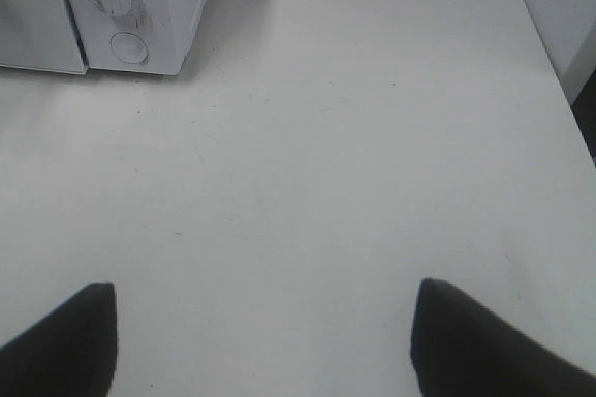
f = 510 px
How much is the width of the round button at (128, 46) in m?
Around 0.035 m across.
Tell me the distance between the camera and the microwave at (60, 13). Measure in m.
0.480 m, roughly.
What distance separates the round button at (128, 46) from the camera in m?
The round button at (128, 46) sits about 0.500 m away.
